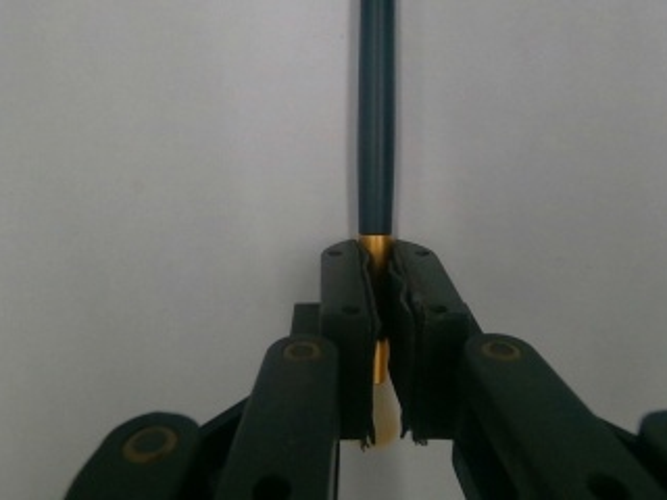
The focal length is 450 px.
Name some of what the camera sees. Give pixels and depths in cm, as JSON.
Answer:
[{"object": "pencil", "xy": [376, 115], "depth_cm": 10.0}]

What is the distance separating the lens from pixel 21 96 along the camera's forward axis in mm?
101

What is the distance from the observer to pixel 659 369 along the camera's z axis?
0.373ft

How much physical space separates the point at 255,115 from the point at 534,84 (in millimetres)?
63

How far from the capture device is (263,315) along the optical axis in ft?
0.36

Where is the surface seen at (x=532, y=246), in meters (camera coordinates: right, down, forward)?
(0.048, -0.001, 0.108)

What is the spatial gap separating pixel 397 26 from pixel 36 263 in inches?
3.95

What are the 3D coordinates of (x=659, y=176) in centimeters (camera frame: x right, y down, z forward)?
(7.6, -1.7, 10.4)

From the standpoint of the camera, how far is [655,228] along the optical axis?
0.11m

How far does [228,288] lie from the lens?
0.361ft

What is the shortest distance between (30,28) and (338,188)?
0.08m

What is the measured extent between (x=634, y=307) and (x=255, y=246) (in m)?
0.09

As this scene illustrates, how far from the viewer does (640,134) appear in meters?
0.10

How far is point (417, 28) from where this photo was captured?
0.323 feet

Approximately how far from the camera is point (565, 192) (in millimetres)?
105
